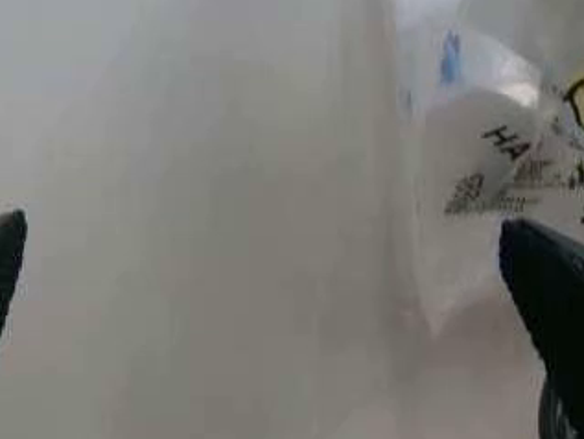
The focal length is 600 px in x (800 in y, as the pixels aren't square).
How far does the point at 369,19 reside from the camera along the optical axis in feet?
1.575

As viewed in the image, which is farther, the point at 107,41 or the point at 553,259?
the point at 107,41

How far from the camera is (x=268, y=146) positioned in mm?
480

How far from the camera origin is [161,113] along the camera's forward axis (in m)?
0.449

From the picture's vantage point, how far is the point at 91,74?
1.404 ft

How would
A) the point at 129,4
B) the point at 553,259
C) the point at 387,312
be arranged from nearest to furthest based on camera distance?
the point at 553,259, the point at 129,4, the point at 387,312

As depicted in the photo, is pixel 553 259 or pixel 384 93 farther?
pixel 384 93

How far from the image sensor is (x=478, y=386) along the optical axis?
0.589 meters

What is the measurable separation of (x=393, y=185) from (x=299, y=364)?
0.141 meters

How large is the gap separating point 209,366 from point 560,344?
421 mm

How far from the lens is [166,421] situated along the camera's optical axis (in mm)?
509

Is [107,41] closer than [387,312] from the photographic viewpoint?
Yes

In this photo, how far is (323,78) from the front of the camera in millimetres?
480

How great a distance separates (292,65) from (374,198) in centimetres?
11.2

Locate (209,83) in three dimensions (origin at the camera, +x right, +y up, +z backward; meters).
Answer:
(-0.064, 0.077, -0.455)

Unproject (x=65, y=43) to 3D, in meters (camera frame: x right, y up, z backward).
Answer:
(-0.164, 0.095, -0.418)

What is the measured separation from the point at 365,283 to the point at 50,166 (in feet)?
0.893

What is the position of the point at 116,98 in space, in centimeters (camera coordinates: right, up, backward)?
(-13.1, 6.7, -43.7)

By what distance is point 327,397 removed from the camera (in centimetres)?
54.7

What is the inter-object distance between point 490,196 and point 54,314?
34.2 centimetres

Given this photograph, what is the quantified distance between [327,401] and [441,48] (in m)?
0.256

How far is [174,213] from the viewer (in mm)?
469

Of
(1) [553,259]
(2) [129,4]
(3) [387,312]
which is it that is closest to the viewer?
(1) [553,259]
